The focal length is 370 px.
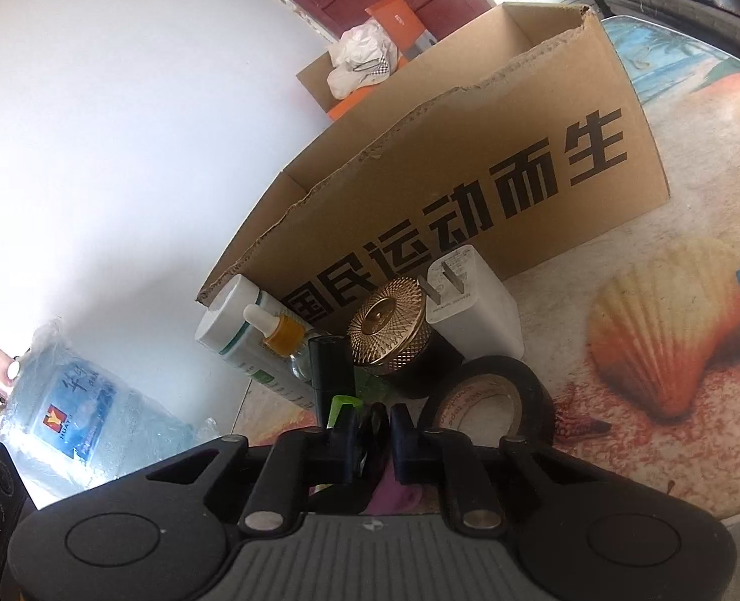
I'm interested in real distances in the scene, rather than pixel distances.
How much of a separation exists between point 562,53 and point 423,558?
0.16m

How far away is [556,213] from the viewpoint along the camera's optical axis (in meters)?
0.17

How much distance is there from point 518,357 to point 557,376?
0.02 m

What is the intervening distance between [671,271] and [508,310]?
8.4 centimetres

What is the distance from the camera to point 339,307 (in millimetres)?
240

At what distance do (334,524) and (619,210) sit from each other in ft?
0.61

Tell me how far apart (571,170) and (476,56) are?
207 millimetres

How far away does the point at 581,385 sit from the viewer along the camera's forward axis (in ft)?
0.44

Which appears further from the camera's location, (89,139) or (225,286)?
(89,139)

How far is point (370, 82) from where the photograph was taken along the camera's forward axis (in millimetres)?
1149

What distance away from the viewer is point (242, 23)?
4.101 ft

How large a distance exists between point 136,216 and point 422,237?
90.3 centimetres

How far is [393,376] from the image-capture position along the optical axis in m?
0.18

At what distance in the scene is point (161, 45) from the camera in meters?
0.94

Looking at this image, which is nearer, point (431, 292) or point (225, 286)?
point (431, 292)

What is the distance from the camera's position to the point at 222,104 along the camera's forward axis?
1.08 metres

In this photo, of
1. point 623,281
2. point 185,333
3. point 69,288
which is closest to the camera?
point 623,281

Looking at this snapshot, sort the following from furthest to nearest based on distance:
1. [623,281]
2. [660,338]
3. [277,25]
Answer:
[277,25]
[623,281]
[660,338]

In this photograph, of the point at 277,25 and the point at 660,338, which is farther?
the point at 277,25

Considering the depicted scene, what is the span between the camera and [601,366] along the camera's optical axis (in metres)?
0.13

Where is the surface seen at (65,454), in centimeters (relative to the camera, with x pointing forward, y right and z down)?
(37.4, -44.9, 21.6)

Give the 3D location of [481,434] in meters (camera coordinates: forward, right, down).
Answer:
(0.154, 0.050, 0.059)

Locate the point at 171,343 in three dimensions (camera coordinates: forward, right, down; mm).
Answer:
(810, -482, 97)
